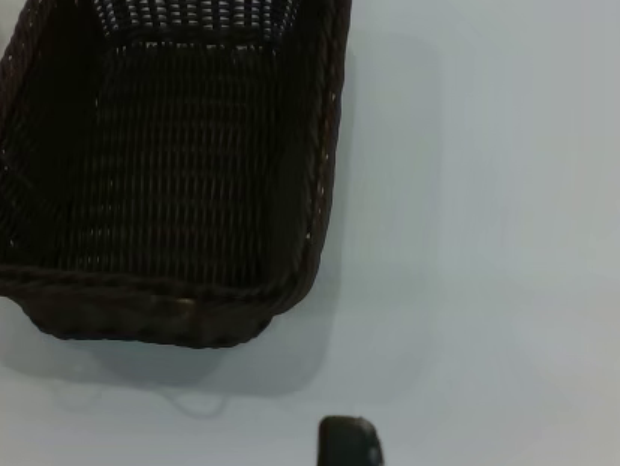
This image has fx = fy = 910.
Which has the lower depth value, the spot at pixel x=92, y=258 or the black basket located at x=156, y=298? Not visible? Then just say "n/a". black basket located at x=156, y=298
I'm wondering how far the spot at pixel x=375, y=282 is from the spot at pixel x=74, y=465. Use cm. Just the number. 20.3
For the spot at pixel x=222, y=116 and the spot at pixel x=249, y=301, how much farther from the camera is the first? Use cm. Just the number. 18.5
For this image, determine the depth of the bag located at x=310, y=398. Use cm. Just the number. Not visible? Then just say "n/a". n/a
